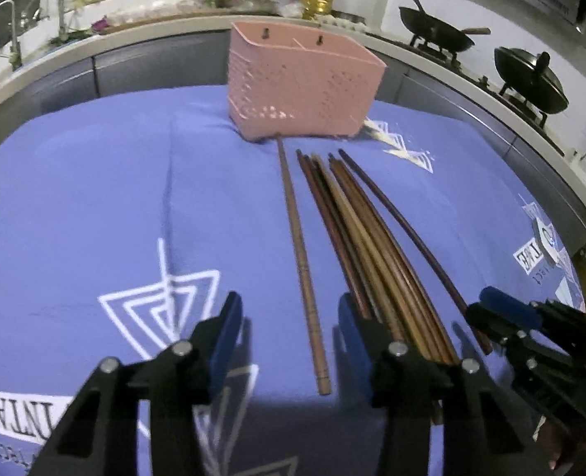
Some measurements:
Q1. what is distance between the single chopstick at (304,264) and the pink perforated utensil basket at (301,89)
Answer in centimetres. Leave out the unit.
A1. 16.9

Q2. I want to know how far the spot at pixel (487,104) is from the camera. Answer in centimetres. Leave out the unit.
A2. 44.9

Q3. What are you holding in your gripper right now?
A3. Nothing that can be seen.

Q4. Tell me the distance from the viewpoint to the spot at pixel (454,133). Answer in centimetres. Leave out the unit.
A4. 44.5

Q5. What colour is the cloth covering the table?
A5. The cloth is blue with white patterns.

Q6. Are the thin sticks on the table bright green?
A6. No, they're brown.

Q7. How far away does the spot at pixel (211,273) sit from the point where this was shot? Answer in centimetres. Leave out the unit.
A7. 15.3

